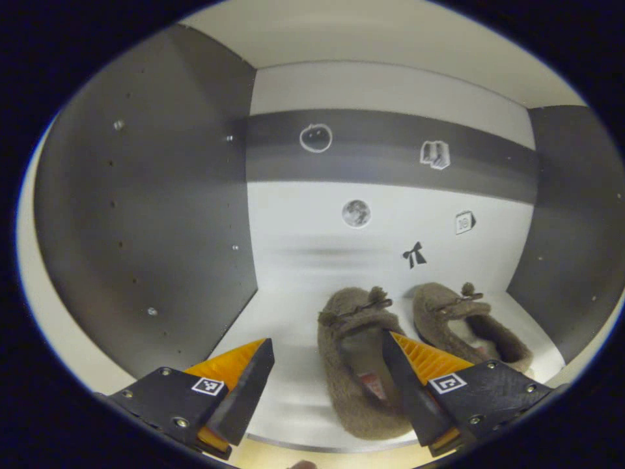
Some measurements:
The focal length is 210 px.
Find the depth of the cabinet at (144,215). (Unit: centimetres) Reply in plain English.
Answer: The cabinet at (144,215) has a depth from the camera of 13.7 centimetres.
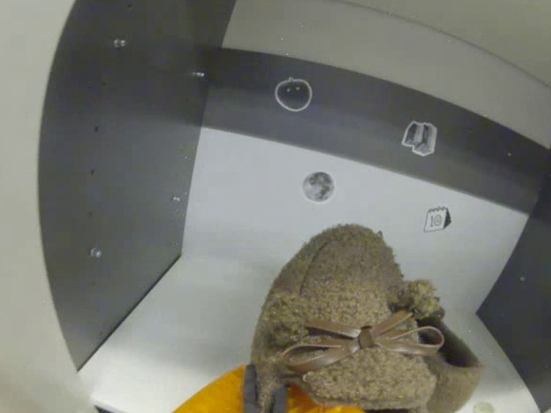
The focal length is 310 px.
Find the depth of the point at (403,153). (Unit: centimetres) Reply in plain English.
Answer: The point at (403,153) has a depth from the camera of 39.0 centimetres.
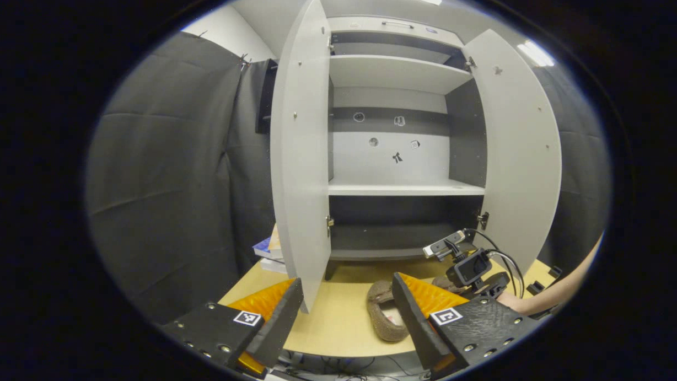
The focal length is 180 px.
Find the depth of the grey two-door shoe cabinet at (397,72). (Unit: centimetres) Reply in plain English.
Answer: The grey two-door shoe cabinet at (397,72) has a depth from the camera of 43.9 centimetres.
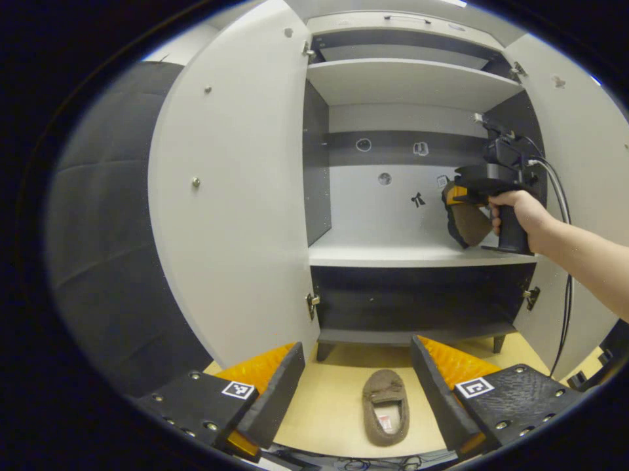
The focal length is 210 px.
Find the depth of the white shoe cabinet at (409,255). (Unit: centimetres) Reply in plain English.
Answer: The white shoe cabinet at (409,255) has a depth from the camera of 33.6 centimetres.
